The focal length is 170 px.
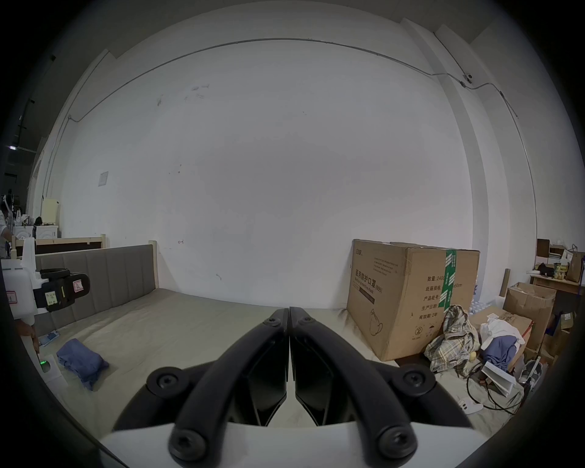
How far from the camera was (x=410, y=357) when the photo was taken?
20.67 inches

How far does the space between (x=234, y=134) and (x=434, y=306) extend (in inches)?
63.02

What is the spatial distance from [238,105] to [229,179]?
0.668m

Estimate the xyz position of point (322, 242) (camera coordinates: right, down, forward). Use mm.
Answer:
(199, 56, 1142)

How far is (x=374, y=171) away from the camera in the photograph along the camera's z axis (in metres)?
1.127

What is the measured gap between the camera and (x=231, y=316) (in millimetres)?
907

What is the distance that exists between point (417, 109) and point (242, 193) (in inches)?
72.19

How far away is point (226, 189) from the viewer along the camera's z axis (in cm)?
113.6

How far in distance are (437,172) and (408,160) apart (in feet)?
1.161

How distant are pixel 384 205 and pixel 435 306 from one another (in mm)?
797

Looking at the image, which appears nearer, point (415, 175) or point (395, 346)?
point (395, 346)

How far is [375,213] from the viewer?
3.724ft

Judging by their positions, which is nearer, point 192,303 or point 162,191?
point 192,303

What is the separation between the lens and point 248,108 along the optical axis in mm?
1125

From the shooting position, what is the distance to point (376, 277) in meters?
0.770

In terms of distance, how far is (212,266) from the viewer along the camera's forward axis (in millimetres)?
1144

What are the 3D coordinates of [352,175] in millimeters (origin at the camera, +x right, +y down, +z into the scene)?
(423, -415, 1131)

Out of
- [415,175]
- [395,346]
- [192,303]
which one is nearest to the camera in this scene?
[395,346]

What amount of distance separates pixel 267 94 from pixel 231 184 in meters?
0.837

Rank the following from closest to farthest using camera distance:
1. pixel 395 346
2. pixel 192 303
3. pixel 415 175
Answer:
pixel 395 346 → pixel 192 303 → pixel 415 175

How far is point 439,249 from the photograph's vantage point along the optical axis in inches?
21.08

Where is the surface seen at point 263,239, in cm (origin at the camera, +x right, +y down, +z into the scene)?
(-19.3, 3.6, 114.1)
